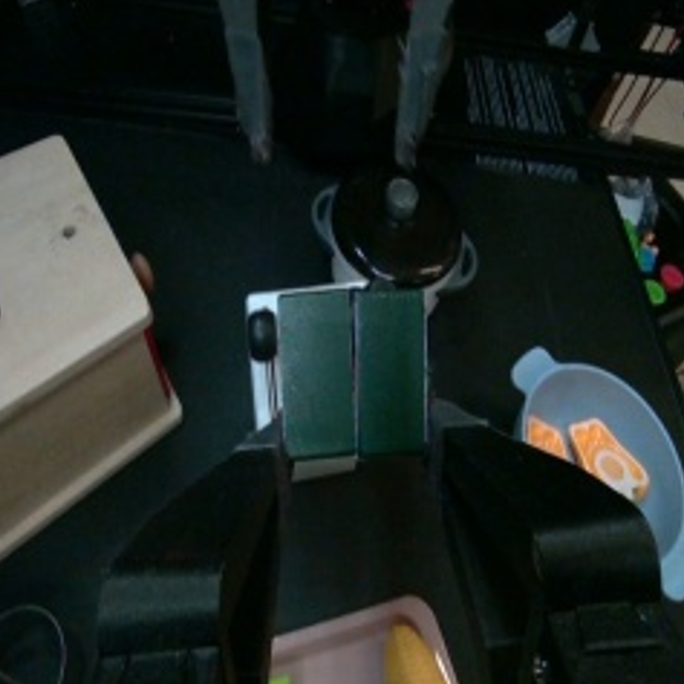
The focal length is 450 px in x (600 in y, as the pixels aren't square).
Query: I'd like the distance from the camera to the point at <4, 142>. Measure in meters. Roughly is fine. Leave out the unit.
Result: 0.44
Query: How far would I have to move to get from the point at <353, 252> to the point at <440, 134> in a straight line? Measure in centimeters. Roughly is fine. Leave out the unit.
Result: 22
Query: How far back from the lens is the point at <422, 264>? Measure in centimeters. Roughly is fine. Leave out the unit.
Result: 35
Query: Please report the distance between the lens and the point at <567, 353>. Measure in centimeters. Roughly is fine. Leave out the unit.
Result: 39
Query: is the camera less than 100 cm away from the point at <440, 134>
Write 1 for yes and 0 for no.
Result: 1
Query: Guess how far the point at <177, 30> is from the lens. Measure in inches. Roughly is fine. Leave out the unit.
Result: 22
